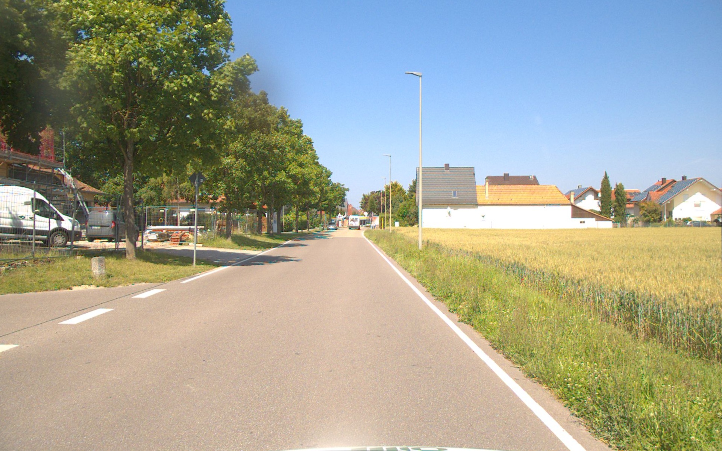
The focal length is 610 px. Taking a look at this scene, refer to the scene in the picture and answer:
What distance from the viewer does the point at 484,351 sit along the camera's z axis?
291 inches

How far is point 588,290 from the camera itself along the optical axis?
10.6m

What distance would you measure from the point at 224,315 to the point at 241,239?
30.8m

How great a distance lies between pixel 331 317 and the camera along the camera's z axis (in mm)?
9918

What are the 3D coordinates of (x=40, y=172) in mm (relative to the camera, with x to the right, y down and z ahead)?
(-20136, -2885, 37508)

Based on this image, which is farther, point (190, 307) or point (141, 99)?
point (141, 99)

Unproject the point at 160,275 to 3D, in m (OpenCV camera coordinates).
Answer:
(-5.46, 1.35, 16.08)

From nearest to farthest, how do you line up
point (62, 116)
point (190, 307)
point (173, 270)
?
point (190, 307), point (173, 270), point (62, 116)

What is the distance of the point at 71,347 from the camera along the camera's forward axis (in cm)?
734

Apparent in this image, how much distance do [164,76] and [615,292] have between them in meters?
15.4

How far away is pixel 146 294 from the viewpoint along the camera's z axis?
494 inches

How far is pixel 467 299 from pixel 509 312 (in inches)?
53.1

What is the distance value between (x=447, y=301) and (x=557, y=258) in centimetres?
350

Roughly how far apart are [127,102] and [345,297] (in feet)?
34.4

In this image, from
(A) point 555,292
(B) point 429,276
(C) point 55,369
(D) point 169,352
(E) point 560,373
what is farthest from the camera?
(B) point 429,276

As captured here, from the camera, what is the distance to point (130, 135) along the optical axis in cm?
1778

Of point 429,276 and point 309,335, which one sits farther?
point 429,276

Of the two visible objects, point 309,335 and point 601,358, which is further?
point 309,335

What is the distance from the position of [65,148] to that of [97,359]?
50.5m

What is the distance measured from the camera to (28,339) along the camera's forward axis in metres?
7.93

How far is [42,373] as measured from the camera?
6101 millimetres

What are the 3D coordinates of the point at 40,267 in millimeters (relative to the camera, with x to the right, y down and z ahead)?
(-7902, 1047, 14696)

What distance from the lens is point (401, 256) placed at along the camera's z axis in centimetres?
2515
